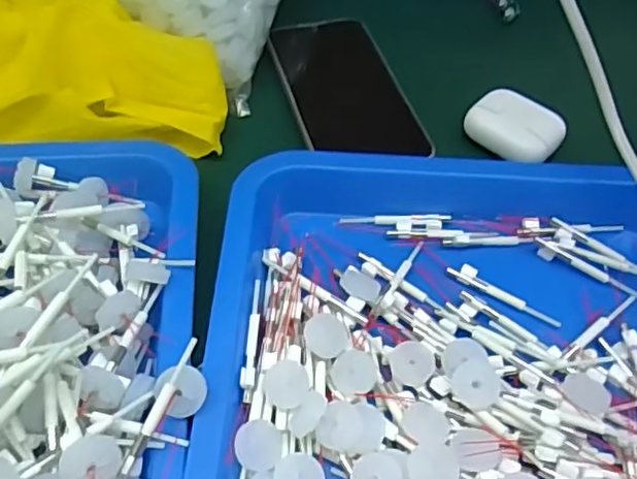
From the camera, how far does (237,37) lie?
0.41m

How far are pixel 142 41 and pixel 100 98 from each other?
4.4cm

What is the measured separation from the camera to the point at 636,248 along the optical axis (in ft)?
1.17

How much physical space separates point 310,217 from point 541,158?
0.15m

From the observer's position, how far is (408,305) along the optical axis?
0.33 metres

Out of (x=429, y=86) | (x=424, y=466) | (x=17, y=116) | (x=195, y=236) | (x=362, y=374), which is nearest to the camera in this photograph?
(x=424, y=466)

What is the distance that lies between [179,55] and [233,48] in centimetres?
3.8

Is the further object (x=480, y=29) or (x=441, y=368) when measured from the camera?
(x=480, y=29)

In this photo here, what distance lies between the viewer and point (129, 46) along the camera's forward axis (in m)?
0.39

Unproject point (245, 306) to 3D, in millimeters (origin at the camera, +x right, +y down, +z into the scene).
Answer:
(-35, 32, 308)

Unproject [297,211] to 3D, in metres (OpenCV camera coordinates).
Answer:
(-0.012, -0.016, 0.364)

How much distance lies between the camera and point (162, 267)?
30.7 centimetres

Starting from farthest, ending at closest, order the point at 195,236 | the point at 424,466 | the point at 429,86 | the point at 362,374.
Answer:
the point at 429,86 > the point at 195,236 > the point at 362,374 > the point at 424,466

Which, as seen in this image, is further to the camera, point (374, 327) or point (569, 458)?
point (374, 327)

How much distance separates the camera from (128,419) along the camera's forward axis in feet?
0.85

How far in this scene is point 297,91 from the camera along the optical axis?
1.392 ft

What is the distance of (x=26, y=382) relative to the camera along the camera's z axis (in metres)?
0.23

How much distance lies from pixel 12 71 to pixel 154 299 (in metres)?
0.18

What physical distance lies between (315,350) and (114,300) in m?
0.10

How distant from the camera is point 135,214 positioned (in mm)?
339

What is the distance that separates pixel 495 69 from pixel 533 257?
0.598 feet

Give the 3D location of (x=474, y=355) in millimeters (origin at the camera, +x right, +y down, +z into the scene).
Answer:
(73, 54, 295)
